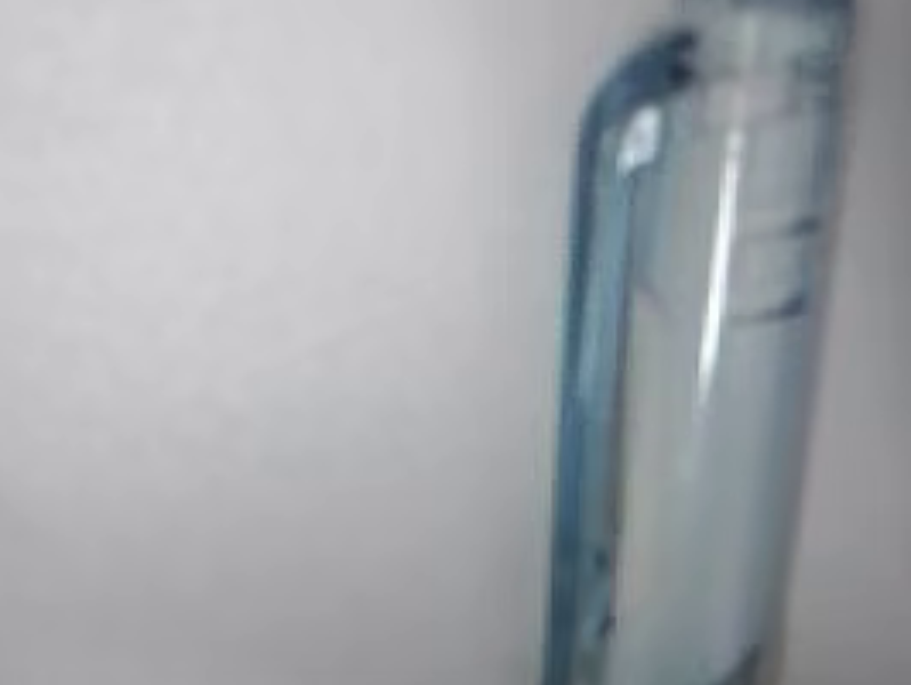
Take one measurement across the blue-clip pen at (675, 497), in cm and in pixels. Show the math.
True size ≈ 1.6 cm
Opposite edges: (557, 484), (795, 511)
Size in the image = √((795 − 557)² + (511 − 484)²) = 240 px
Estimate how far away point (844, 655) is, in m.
0.117
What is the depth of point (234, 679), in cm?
11.5
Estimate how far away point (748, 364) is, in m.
0.103
